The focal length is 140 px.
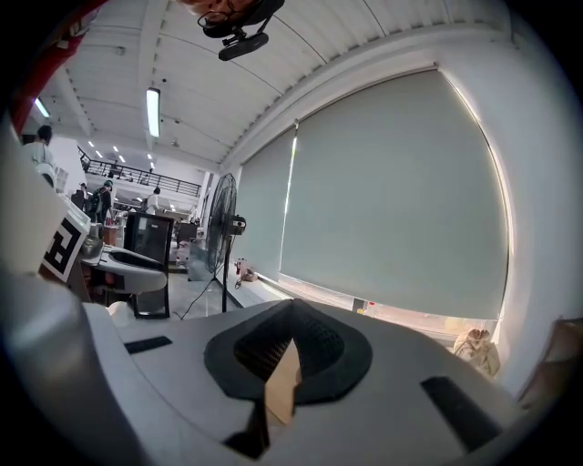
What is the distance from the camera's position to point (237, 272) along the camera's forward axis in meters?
1.919

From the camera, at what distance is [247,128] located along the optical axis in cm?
214.0

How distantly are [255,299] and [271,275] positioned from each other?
12.56 inches

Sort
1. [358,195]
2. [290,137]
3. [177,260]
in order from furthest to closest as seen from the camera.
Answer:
[177,260] → [290,137] → [358,195]

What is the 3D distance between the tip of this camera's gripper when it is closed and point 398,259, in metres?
0.863

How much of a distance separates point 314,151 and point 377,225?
3.205 feet

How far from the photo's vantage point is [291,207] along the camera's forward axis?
55.93 inches

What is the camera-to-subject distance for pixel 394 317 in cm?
70.6

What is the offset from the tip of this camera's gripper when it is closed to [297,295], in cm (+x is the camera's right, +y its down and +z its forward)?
(5.0, 61.4, 121.5)

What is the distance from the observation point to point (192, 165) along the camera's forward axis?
2.955m

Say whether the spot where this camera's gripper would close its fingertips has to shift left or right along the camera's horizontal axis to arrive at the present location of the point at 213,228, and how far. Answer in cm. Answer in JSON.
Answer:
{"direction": "left", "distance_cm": 61.3}

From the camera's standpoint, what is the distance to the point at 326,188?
1137 millimetres

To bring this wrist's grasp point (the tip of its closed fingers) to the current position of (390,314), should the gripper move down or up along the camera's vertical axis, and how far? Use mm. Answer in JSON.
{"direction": "down", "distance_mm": 508}

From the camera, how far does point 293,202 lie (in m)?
1.408

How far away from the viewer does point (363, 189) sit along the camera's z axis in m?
0.907

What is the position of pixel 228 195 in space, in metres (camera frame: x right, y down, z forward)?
(-0.503, -0.269, 0.993)

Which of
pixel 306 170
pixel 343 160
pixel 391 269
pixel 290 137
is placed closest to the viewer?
pixel 391 269

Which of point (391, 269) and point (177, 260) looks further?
point (177, 260)

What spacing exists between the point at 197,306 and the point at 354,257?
1921 millimetres

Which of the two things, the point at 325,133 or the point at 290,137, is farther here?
the point at 290,137

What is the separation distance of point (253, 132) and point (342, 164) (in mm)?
1819

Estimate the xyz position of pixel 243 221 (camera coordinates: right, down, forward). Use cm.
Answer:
(-39.7, -6.6, 106.8)

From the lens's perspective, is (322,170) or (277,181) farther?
(277,181)

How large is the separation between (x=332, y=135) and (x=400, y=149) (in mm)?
670

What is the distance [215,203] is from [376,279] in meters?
1.295

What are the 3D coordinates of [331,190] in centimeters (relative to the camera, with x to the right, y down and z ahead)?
(31.6, -32.7, 110.2)

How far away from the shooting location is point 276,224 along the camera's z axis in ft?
5.128
